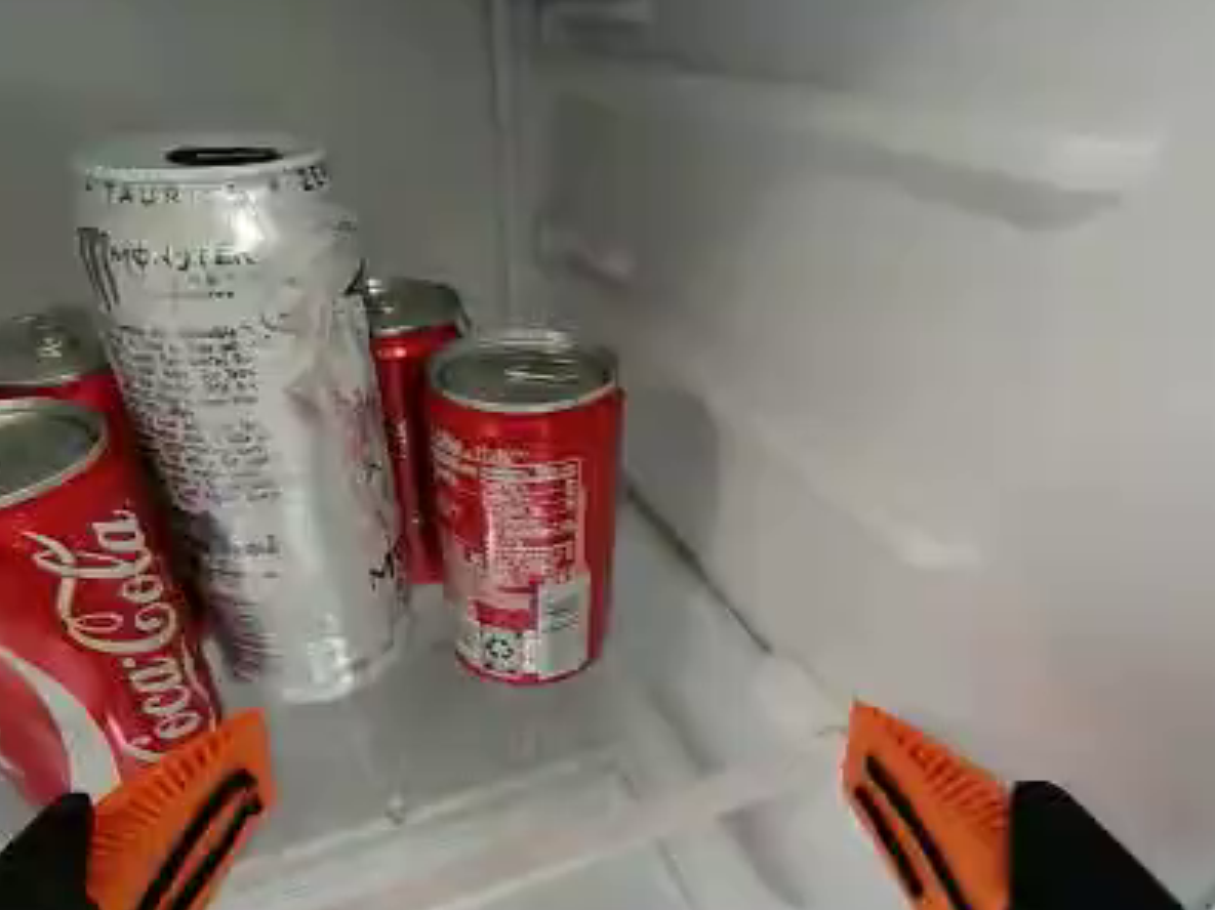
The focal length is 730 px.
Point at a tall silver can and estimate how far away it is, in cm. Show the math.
Location: (256, 413)
Opposite edges: (142, 434), (380, 400)
Size in pixels = √((380 − 142)² + (434 − 400)²) = 240 px
True size ≈ 6.0 cm
Distance from the camera = focal length × true size ÷ size in pixels = 730 × 6.0 ÷ 240 = 18.2 cm
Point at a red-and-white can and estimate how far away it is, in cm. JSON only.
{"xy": [38, 588], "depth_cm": 16.0}
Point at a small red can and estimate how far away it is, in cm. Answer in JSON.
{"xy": [527, 514], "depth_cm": 20.7}
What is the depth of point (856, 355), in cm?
19.6
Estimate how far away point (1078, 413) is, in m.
0.146
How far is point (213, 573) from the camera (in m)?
0.204
